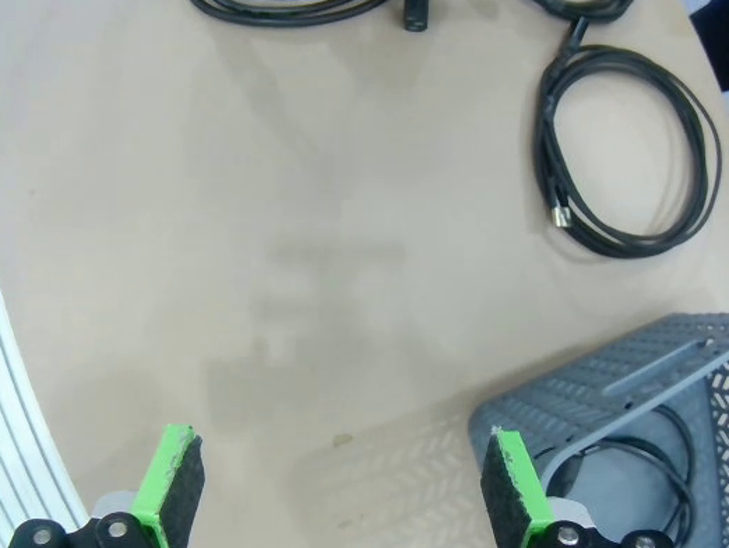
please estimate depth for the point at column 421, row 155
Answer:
318 millimetres
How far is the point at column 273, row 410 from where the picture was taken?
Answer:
303 millimetres
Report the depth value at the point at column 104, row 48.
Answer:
296 millimetres
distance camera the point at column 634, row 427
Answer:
329 millimetres
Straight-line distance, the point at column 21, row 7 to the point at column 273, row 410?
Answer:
358 millimetres
